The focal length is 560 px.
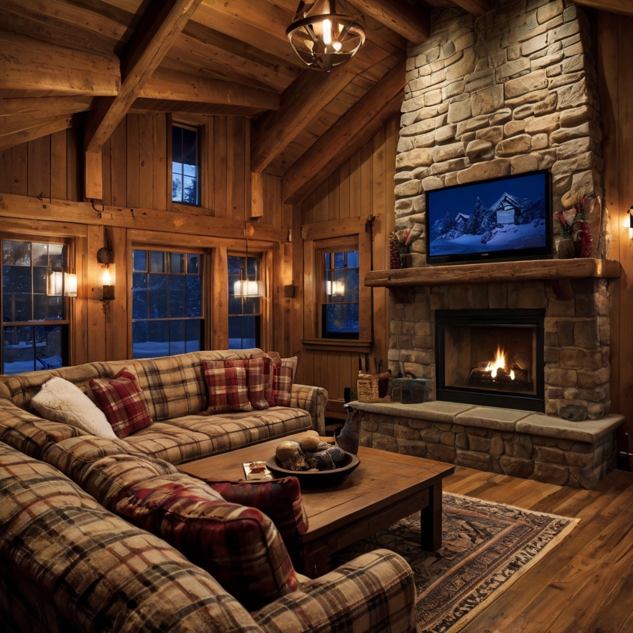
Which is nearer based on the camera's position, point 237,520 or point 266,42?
point 237,520

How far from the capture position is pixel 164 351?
18.8 ft

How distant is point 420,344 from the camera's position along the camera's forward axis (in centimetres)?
522

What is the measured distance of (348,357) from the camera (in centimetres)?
634

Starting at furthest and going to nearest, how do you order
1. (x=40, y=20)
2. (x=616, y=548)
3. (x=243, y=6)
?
(x=243, y=6) → (x=40, y=20) → (x=616, y=548)

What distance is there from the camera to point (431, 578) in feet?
8.69

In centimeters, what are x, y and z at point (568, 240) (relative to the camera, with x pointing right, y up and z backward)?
(185, 56, -412)

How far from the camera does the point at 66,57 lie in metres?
3.85

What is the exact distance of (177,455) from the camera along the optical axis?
344 centimetres

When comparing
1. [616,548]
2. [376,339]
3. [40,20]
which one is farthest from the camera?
[376,339]

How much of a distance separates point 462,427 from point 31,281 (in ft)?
12.6

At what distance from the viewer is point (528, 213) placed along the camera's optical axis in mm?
4473

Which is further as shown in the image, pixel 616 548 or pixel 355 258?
pixel 355 258

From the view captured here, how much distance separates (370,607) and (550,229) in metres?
3.73

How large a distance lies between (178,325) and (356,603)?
15.8 ft

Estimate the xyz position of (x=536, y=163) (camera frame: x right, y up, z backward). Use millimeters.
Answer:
(1750, 1215, -4453)

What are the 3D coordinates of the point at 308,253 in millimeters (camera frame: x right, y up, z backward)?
(-93, 760, -6730)

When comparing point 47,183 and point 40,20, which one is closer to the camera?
point 40,20

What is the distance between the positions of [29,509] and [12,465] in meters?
0.27

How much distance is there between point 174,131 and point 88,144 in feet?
3.68

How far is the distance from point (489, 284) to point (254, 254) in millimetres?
2880

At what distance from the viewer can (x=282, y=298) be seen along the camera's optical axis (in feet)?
22.0

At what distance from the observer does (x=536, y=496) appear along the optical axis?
12.6 ft
